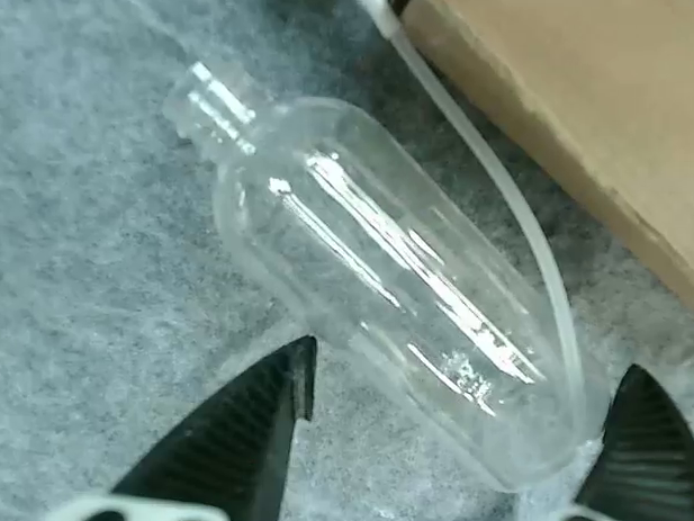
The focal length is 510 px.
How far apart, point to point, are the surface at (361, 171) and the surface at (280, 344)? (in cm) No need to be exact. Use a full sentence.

The 3D distance between the surface at (361, 171) and the surface at (280, 344) comes to 5 centimetres.

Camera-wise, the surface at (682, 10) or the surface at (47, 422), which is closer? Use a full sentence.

The nearer to the camera, of the surface at (682, 10) and the surface at (47, 422), is the surface at (682, 10).

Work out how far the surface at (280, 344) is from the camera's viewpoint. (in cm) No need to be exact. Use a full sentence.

The surface at (280, 344) lies at roughly 14 centimetres from the camera.

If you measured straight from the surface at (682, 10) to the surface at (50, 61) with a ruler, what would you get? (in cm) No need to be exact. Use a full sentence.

The surface at (682, 10) and the surface at (50, 61) sit about 15 centimetres from each other.

